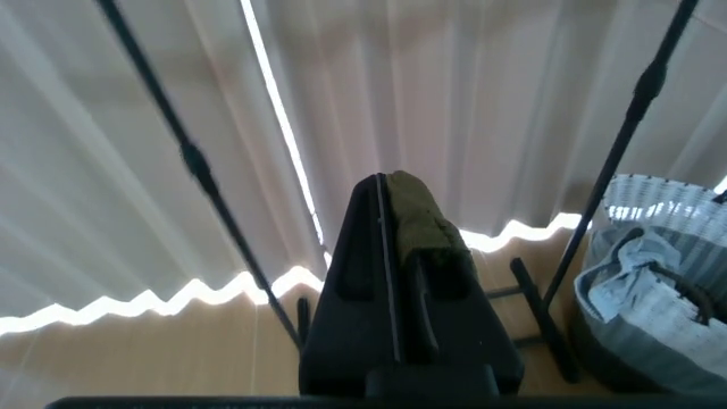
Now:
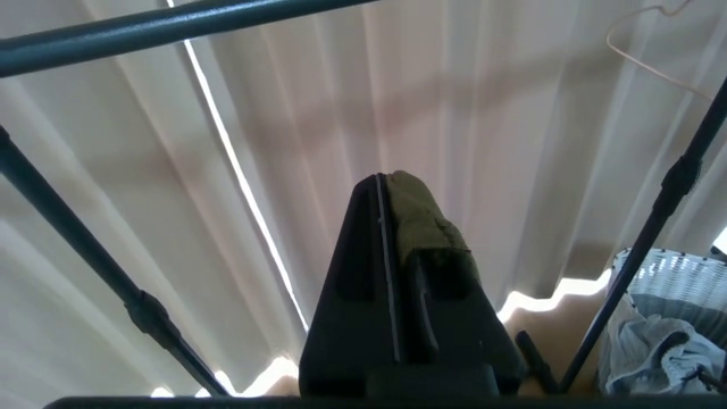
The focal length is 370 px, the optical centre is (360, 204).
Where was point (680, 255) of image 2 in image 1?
[664, 181]
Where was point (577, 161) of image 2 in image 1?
[578, 91]
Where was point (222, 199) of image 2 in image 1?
[252, 101]
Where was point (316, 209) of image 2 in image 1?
[333, 120]
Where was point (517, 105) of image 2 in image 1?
[521, 28]
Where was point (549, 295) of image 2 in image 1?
[544, 226]
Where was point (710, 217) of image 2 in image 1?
[712, 162]
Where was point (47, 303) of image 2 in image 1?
[105, 190]
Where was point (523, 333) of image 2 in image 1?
[517, 260]
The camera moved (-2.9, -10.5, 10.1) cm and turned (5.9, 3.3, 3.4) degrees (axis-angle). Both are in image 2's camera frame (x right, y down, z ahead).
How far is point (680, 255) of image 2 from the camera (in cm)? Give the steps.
In image 1: (664, 181)
Lens distortion: small
Without the rotation = (664, 181) rotated by (-5.9, -3.3, -3.4) degrees = (628, 203)
Parallax in x = 628 - 680 = -52 px
Pixels from centre = 628 - 360 = 268 px
Depth = (focal length * move right - pixels from centre * move ahead) / parallax = (370 * (-2.9) - 268 * 10.1) / (-52) = (-1073 - 2706.8) / (-52) = -3779.8 / (-52) = 72.7 cm
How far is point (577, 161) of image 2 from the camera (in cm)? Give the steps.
In image 1: (578, 91)
Lens distortion: small
Without the rotation = (578, 91) rotated by (-5.9, -3.3, -3.4) degrees = (539, 123)
Parallax in x = 539 - 577 = -38 px
Pixels from centre = 539 - 360 = 179 px
Depth = (focal length * move right - pixels from centre * move ahead) / parallax = (370 * (-2.9) - 179 * 10.1) / (-38) = (-1073 - 1807.9) / (-38) = -2880.9 / (-38) = 75.8 cm
